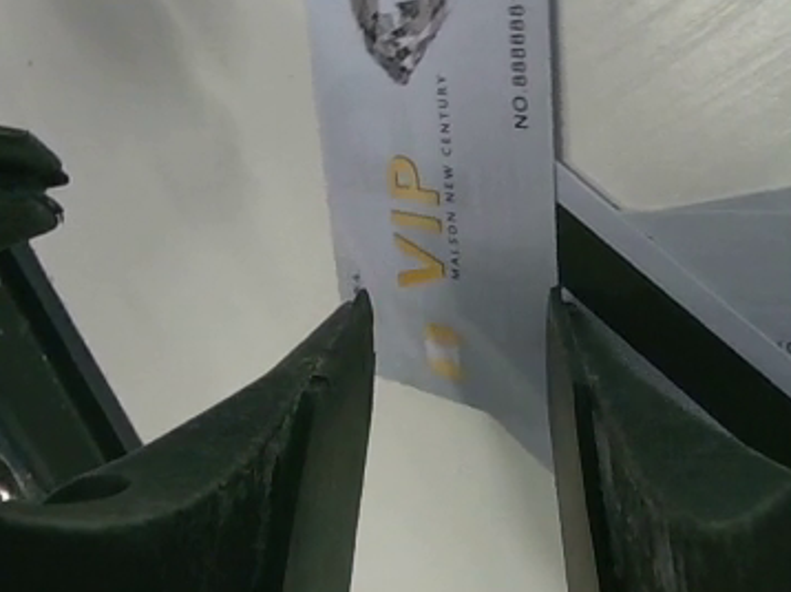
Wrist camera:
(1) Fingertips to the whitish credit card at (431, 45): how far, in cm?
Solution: 4.8
